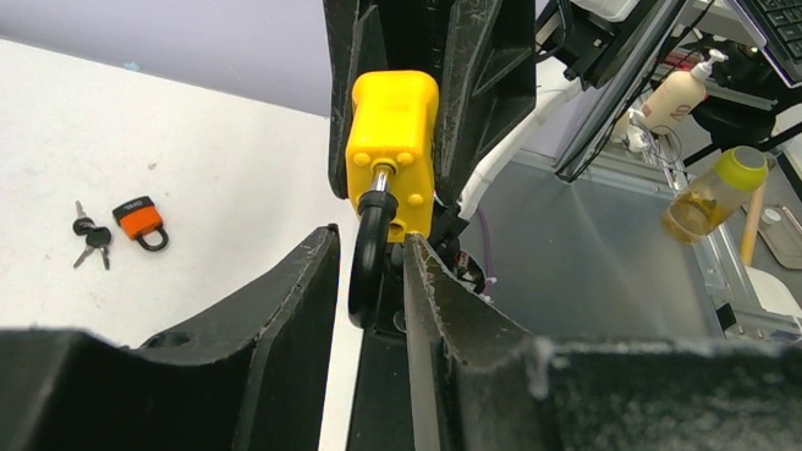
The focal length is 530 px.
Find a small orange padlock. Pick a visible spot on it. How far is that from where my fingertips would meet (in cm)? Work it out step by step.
Where the fingertips would meet: pixel (368, 240), depth ~ 14.9 cm
Small orange padlock: pixel (136, 215), depth ~ 62.9 cm
Ahead = object depth - fingertip depth = 62.9 - 14.9 = 48.0 cm
Right of the fingertips ~ -29.4 cm
Down from the fingertips ~ 2.5 cm
Straight-line distance = sqrt(ahead**2 + right**2 + down**2) = sqrt(48.0**2 + (-29.4)**2 + 2.5**2) = 56.3 cm
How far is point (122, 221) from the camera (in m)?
0.62
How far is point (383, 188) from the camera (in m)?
0.15
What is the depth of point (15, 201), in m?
0.63
